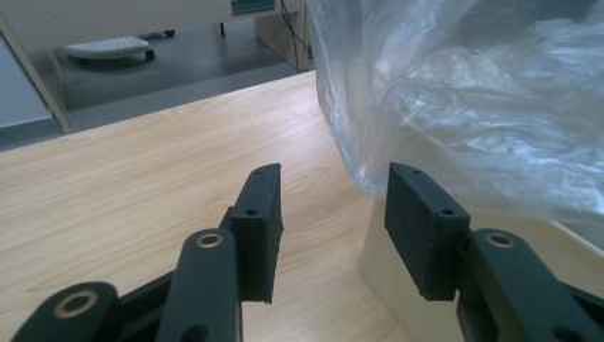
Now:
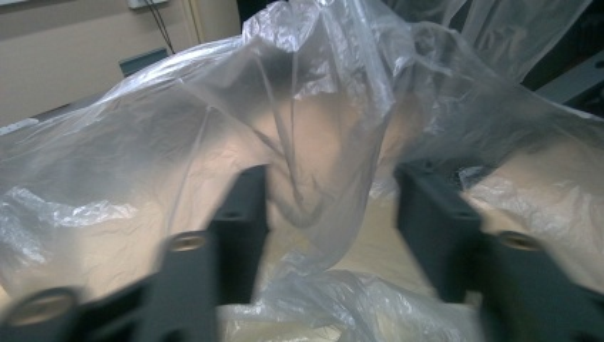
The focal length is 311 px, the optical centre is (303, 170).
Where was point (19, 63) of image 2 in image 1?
out of view
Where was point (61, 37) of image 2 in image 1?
out of view
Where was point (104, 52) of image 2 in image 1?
out of view
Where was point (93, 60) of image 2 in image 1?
out of view
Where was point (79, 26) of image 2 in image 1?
out of view
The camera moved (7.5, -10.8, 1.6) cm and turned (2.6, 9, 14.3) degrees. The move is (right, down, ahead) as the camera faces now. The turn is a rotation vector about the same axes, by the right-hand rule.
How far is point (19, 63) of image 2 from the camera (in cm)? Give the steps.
In image 1: out of view, so can't triangulate
Depth ≈ 103.7 cm
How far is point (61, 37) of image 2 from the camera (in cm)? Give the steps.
In image 1: out of view, so can't triangulate
Depth ≈ 108.1 cm
